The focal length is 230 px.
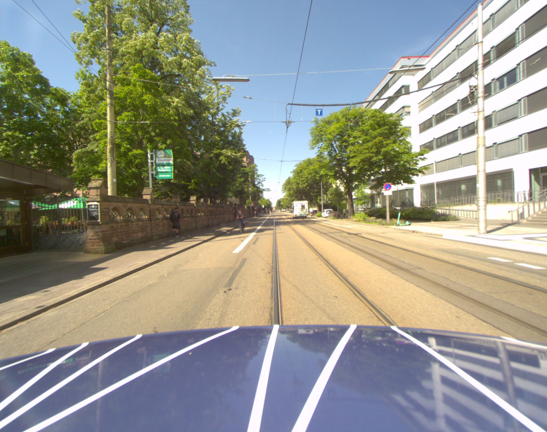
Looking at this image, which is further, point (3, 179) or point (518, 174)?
point (518, 174)

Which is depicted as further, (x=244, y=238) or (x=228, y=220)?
(x=228, y=220)

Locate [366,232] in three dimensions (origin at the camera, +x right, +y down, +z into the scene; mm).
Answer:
(6075, 1056, 14854)

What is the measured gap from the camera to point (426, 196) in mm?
31933

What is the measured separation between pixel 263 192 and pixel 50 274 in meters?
69.6

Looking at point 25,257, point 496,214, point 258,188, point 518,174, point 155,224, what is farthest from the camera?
point 258,188

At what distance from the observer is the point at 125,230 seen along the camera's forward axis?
399 inches

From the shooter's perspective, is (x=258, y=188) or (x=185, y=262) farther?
(x=258, y=188)

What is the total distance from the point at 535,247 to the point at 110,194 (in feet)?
54.2

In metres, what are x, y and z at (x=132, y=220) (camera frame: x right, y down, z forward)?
(-6.67, 0.22, 10.90)

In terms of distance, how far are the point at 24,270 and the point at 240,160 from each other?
91.7 ft

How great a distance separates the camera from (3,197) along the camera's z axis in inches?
312

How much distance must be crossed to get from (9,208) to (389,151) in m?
20.6

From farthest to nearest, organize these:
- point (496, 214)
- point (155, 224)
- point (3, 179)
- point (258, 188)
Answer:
1. point (258, 188)
2. point (496, 214)
3. point (155, 224)
4. point (3, 179)

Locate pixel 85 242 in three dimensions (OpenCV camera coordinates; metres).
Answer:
(-6.97, 0.97, 8.59)

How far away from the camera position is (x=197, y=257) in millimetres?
8977

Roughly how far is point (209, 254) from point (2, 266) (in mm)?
6230

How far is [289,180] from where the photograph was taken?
209 feet

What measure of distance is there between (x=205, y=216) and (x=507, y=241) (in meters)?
20.2

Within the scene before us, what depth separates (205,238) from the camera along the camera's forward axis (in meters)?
15.0

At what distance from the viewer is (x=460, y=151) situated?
2561 centimetres

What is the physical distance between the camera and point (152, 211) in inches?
485

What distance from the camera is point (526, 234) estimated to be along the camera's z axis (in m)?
10.3
